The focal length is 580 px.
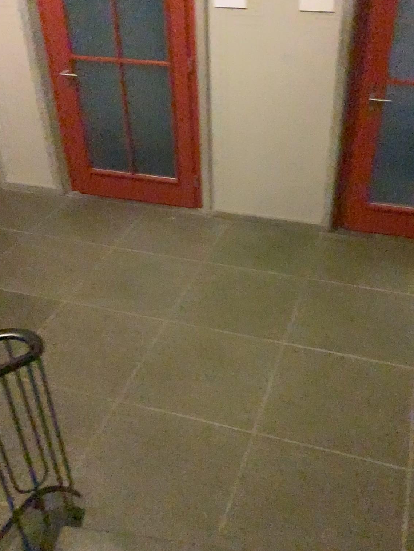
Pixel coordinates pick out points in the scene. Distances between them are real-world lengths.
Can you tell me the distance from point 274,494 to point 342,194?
93.8 inches

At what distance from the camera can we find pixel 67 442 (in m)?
2.84

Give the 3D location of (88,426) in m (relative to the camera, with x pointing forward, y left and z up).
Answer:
(2.90, 0.59, -0.75)

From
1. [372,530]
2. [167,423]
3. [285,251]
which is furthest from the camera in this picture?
[285,251]

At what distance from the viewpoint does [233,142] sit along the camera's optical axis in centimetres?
419

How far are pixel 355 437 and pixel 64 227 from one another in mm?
2796

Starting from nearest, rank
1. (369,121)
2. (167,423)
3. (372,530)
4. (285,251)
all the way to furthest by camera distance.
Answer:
(372,530) → (167,423) → (369,121) → (285,251)

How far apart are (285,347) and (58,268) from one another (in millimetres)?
1731

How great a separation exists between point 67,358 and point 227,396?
37.7 inches

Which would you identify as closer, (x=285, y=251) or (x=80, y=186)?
(x=285, y=251)

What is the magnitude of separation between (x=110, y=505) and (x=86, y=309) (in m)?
1.46

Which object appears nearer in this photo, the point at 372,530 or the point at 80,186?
the point at 372,530

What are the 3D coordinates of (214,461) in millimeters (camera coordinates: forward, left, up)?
(2695, -34, -870)

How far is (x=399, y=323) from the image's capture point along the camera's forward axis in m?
3.45

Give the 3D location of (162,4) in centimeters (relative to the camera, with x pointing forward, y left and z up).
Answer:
(388, 29, 181)

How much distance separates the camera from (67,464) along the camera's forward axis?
2.67m

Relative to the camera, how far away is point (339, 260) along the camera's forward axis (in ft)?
13.2

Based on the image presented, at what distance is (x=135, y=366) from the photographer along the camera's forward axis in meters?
3.23

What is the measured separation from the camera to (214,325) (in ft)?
11.5

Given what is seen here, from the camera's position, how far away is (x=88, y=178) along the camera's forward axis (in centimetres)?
483

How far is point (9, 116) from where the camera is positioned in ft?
15.3

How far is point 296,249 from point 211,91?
1.26 metres

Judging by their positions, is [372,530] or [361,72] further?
[361,72]
